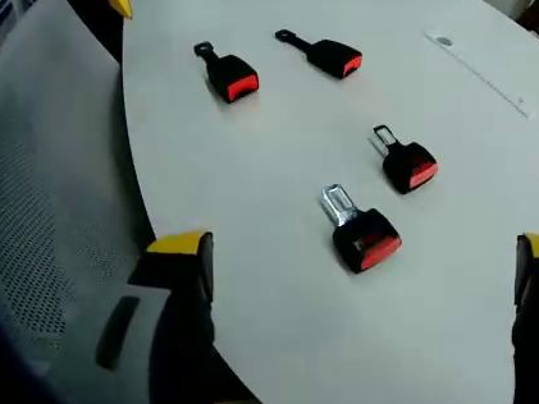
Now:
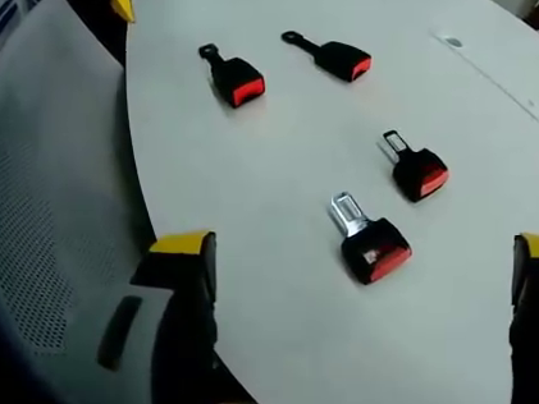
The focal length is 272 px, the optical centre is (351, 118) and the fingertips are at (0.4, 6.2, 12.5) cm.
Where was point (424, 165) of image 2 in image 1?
[413, 158]
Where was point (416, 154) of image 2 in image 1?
[405, 147]
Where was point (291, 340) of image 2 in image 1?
[284, 332]
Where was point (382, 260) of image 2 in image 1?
[371, 248]
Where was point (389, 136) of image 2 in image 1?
[379, 130]
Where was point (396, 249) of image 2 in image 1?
[385, 239]
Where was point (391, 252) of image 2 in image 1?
[380, 241]
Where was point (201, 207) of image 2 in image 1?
[198, 201]
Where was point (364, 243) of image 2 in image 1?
[354, 232]
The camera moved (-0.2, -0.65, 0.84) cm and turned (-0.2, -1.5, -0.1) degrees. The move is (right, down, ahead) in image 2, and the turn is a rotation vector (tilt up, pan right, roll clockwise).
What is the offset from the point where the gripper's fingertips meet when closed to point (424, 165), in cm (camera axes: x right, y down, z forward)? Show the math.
Match in image 1: (413, 158)
Lens distortion: small
With the camera's turn undone = (413, 158) rotated by (0.2, 1.5, 0.1) degrees = (420, 157)
Parallax in y = 157 - 165 = -8 px, too small to triangulate
Depth by eye ≈ 26.9 cm
Right of the camera ≈ 7.5 cm
Down from the camera ≈ 4.9 cm
Offset = (right, down, depth) - fingertips = (7.5, 4.9, 26.9) - (0.4, 6.2, 12.5) = (7.1, -1.3, 14.4) cm
Between the fingers? no
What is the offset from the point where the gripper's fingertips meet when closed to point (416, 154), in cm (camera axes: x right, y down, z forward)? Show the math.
Match in image 1: (405, 147)
Lens distortion: small
With the camera's turn undone = (405, 147) rotated by (0.2, 1.5, 0.1) degrees = (412, 146)
Parallax in y = 146 - 154 = -8 px, too small to triangulate
Depth by eye ≈ 28.4 cm
Right of the camera ≈ 7.0 cm
Down from the camera ≈ 3.8 cm
Offset = (right, down, depth) - fingertips = (7.0, 3.8, 28.4) - (0.4, 6.2, 12.5) = (6.6, -2.4, 15.9) cm
Between the fingers? no
